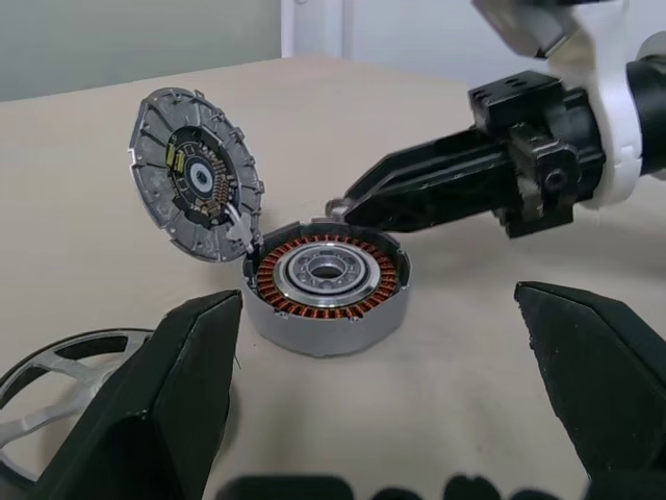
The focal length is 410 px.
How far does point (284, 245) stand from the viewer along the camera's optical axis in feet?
0.736

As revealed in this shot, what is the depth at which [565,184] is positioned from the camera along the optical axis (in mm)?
153

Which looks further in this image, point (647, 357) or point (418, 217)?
point (418, 217)

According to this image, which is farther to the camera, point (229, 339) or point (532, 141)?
point (532, 141)

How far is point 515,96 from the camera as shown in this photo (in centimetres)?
15.3

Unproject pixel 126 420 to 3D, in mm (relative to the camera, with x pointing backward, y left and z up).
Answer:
(-58, 29, -24)

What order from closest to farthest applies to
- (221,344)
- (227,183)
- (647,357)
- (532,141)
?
(647,357)
(221,344)
(532,141)
(227,183)

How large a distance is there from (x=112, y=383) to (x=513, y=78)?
0.575 ft

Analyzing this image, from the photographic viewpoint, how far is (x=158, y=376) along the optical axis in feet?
0.211

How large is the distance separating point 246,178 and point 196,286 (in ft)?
0.224

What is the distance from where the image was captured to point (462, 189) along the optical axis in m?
0.167

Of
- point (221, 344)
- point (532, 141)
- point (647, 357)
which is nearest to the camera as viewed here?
point (647, 357)

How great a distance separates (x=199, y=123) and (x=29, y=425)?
139 millimetres

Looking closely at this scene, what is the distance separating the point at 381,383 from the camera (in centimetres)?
18.6

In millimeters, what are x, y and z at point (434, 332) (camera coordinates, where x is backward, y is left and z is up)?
(-214, -52, -43)

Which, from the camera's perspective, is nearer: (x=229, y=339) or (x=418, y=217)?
(x=229, y=339)

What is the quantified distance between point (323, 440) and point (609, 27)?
178 mm

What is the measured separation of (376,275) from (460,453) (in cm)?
8.4

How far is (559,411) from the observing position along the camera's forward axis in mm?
87

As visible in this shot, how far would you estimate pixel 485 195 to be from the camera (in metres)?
0.169

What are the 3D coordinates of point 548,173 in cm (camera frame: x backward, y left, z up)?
(-14.8, -7.8, 2.8)

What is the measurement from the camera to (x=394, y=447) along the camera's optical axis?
0.159 metres

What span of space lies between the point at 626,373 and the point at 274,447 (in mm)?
126
